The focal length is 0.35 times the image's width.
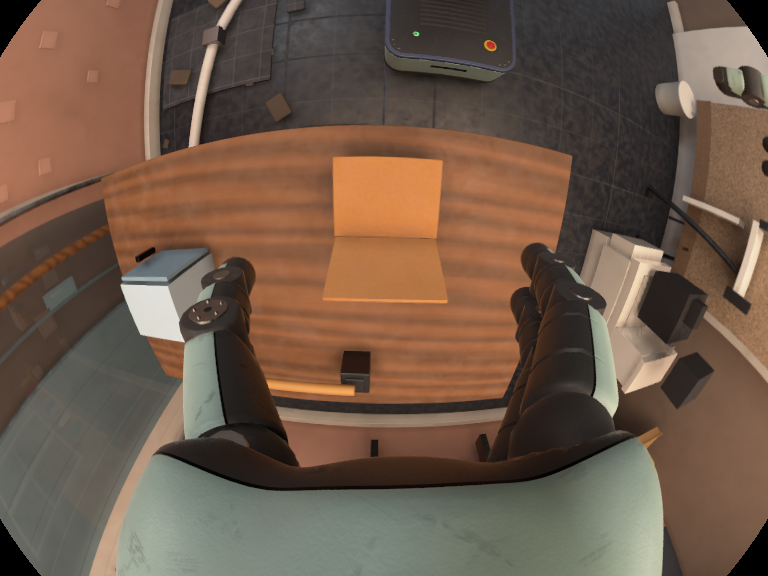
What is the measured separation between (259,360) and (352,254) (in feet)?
1.364

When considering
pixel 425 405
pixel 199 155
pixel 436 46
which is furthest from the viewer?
pixel 425 405

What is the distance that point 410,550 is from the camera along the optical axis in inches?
0.67

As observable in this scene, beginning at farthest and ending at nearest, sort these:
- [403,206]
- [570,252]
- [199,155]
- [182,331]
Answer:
[570,252] → [199,155] → [403,206] → [182,331]

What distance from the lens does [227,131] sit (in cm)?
98.7

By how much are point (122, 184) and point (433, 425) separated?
2.153 metres

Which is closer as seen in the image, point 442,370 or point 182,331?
point 182,331

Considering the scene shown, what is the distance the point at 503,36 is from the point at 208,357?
3.898 feet

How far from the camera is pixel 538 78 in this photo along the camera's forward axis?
0.861 meters

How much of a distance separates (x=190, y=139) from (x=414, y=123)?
106.0 cm

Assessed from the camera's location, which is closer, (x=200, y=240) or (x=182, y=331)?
(x=182, y=331)

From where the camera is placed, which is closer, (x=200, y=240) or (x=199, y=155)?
(x=199, y=155)

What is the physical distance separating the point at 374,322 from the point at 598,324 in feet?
1.511

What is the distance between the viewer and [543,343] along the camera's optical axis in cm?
6.8

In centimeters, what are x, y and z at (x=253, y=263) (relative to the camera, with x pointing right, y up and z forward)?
(-23.9, 4.5, 45.5)

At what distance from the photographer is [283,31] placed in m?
0.768

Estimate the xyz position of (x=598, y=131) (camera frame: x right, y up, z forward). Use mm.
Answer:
(1148, 838, 947)

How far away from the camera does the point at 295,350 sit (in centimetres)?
54.9

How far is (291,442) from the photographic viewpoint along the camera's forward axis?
1.648 m

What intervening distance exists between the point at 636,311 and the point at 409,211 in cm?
145.3

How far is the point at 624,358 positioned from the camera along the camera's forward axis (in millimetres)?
924

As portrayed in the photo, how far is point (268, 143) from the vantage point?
358 millimetres

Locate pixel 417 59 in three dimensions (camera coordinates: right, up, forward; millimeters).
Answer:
(117, 795, 698)
